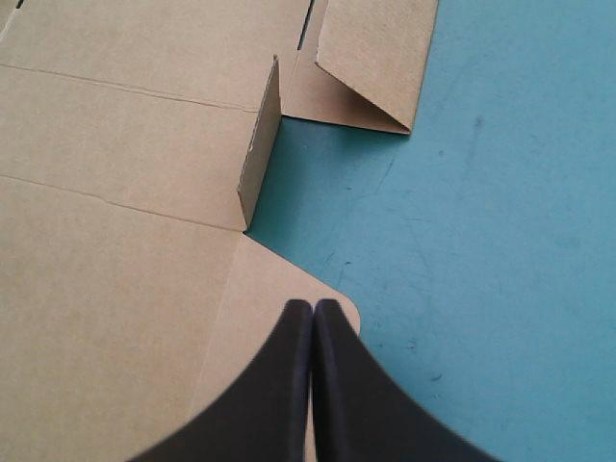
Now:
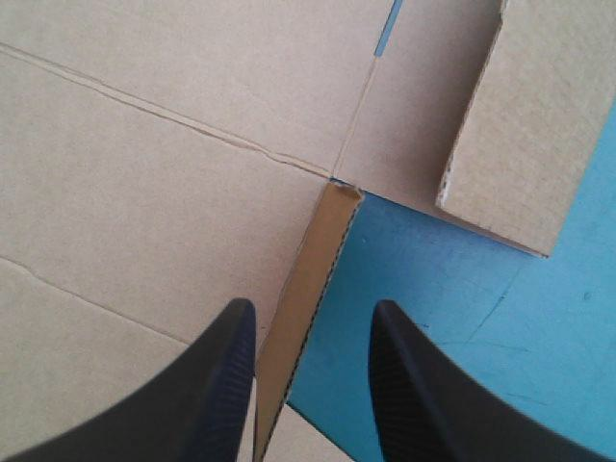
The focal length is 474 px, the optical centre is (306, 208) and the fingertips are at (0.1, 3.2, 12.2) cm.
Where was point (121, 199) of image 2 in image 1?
[157, 148]
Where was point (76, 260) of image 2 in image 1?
[131, 187]
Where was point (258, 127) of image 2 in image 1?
[236, 96]
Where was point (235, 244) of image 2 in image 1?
[228, 161]
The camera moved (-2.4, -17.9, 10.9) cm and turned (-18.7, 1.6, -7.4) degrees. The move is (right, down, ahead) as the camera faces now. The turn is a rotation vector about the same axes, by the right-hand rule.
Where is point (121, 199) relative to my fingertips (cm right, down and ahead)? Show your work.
Same point in image 1: (157, 148)
Lens distortion: small
With the camera's turn undone = (157, 148) rotated by (18.7, -1.6, 7.4) degrees = (146, -47)
Disparity in y = -47 - 199 = -246 px
Pixels from centre = -47 - 208 = -255 px
Depth = (focal length * move down - pixels from centre * move ahead) / disparity = (474 * (-17.9) - (-255) * 10.9) / (-246) = (-8484.6 - (-2779.5)) / (-246) = -5705.1 / (-246) = 23.2 cm
Right of the camera = (x - centre x) * depth / focal length = (121 - 306) * 23.2 / 474 = -9.1 cm
Down from the camera = (y - centre y) * depth / focal length = (199 - 208) * 23.2 / 474 = -0.4 cm
Offset = (right, down, depth) - fingertips = (-9.1, -0.4, 23.2) - (0.1, 3.2, 12.2) = (-9.2, -3.6, 11.0) cm
If I closed now, would that point be between the fingertips? no
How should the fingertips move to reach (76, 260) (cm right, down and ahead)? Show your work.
Same point in image 1: (131, 187)
Lens distortion: small
With the camera's turn undone = (131, 187) rotated by (18.7, -1.6, 7.4) degrees = (116, -3)
Disparity in y = -3 - 260 = -263 px
Pixels from centre = -3 - 208 = -211 px
Depth = (focal length * move down - pixels from centre * move ahead) / disparity = (474 * (-17.9) - (-211) * 10.9) / (-263) = (-8484.6 - (-2299.9)) / (-263) = -6184.7 / (-263) = 23.5 cm
Right of the camera = (x - centre x) * depth / focal length = (76 - 306) * 23.5 / 474 = -11.4 cm
Down from the camera = (y - centre y) * depth / focal length = (260 - 208) * 23.5 / 474 = 2.6 cm
Offset = (right, down, depth) - fingertips = (-11.4, 2.6, 23.5) - (0.1, 3.2, 12.2) = (-11.5, -0.6, 11.3) cm
If I closed now, would that point be between the fingertips? no
